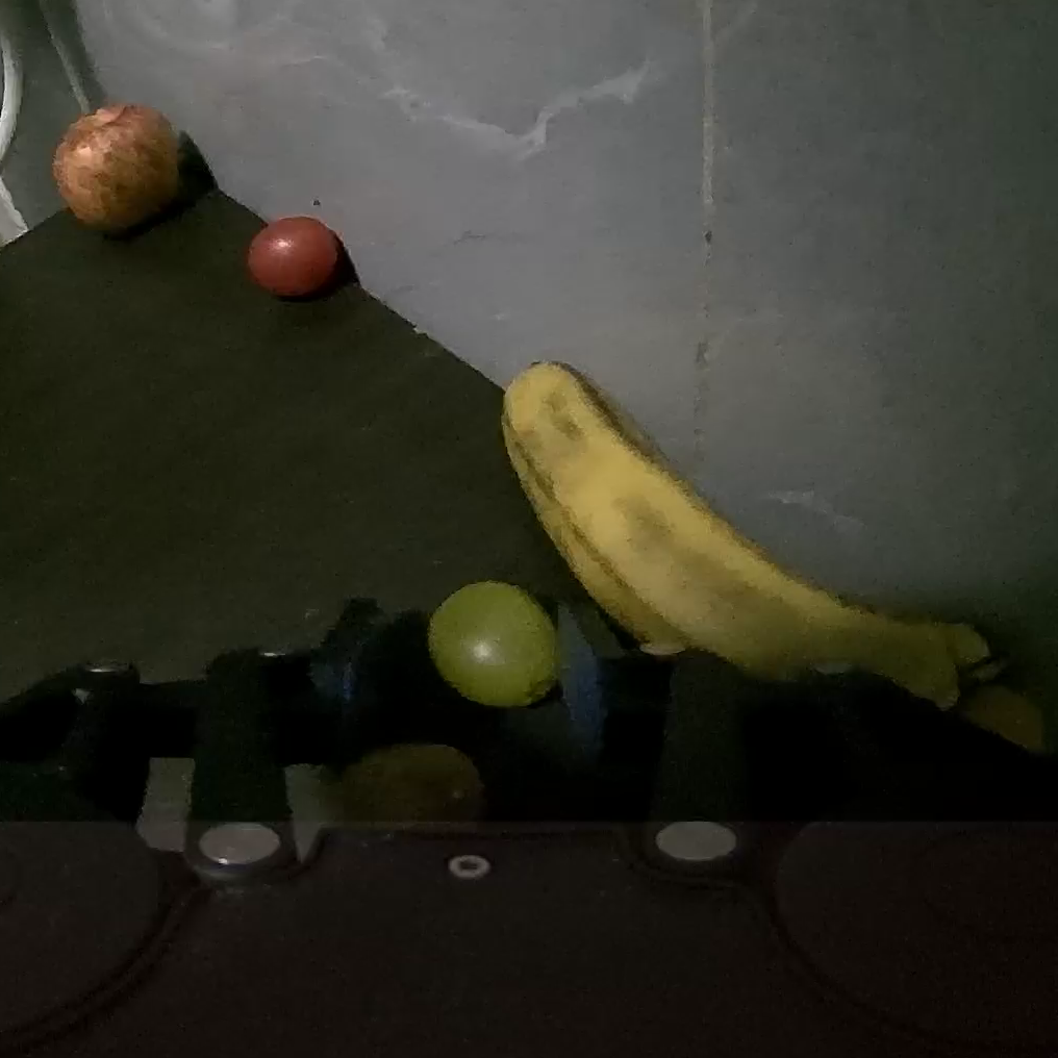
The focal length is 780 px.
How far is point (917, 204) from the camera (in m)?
0.094
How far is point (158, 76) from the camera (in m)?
0.341
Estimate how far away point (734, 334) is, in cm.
14.2
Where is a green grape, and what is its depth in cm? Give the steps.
Location: (492, 641)
Edge pixels: (492, 581), (492, 706)
Apparent span = 706 - 581 = 125 px
Physical span ≈ 2.4 cm
Distance from the camera = focal length × physical span / apparent span = 780 × 2.4 / 125 = 15.0 cm
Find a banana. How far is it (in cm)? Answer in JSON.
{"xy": [630, 529], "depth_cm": 15.1}
